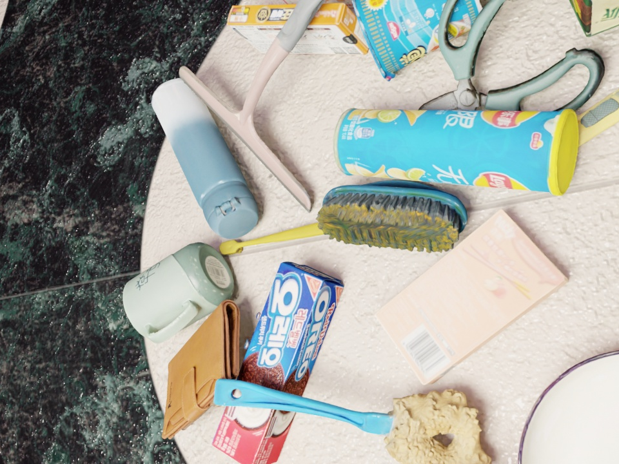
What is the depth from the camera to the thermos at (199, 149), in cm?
71.7
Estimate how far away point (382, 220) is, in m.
0.548
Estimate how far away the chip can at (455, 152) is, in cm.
54.7
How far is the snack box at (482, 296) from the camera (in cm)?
54.3
